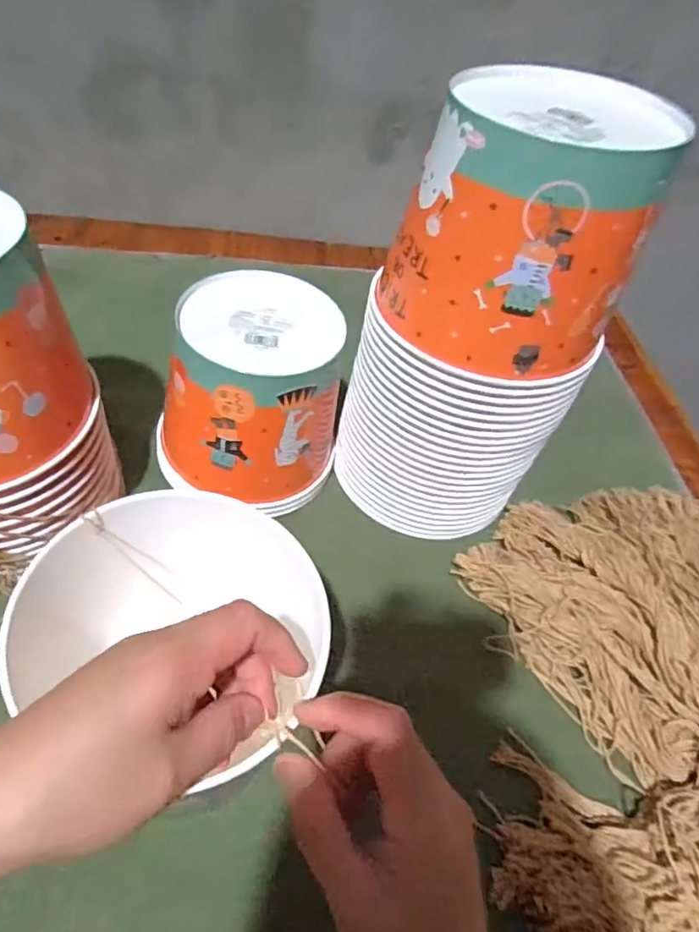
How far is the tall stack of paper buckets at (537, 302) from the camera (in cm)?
42.1
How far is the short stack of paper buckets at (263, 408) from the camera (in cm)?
48.1
